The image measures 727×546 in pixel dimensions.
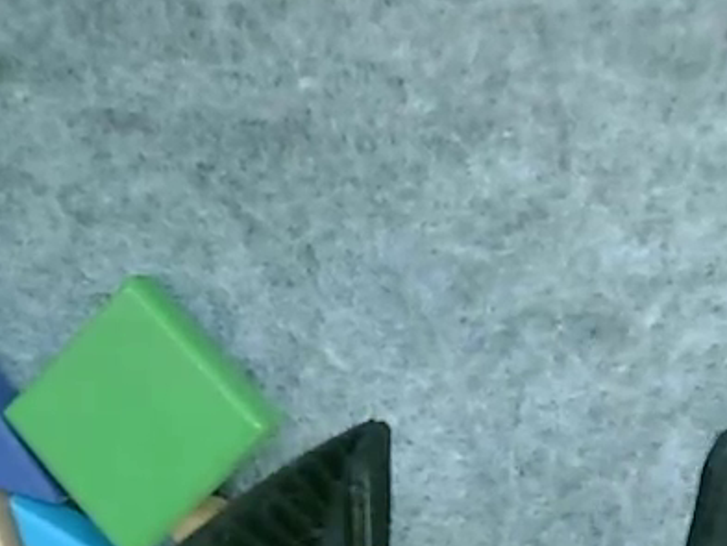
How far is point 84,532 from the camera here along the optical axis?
156mm

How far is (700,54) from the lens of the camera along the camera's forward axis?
5.06 inches

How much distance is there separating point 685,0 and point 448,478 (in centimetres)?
9.0

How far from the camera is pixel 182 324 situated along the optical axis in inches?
5.74

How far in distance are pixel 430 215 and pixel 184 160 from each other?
4.3 centimetres

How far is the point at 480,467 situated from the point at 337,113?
67 mm

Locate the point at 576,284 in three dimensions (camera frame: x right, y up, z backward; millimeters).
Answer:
(36, -2, -139)

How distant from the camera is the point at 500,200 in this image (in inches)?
5.44

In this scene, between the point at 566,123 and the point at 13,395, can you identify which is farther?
the point at 13,395

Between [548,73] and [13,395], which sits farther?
[13,395]

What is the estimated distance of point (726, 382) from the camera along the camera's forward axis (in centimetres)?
13.8

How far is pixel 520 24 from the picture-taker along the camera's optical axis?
13.2cm

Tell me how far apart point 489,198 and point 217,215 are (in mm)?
47

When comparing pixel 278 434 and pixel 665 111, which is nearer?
pixel 665 111

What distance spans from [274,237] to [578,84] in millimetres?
57

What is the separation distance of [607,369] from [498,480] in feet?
0.093

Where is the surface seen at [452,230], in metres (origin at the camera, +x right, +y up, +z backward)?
(0.015, 0.007, -0.140)

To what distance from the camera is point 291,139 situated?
0.143 metres

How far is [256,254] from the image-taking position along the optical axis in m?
0.148

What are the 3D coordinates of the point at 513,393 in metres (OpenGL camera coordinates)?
(0.026, -0.021, -0.145)

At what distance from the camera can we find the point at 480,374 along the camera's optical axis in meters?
0.145
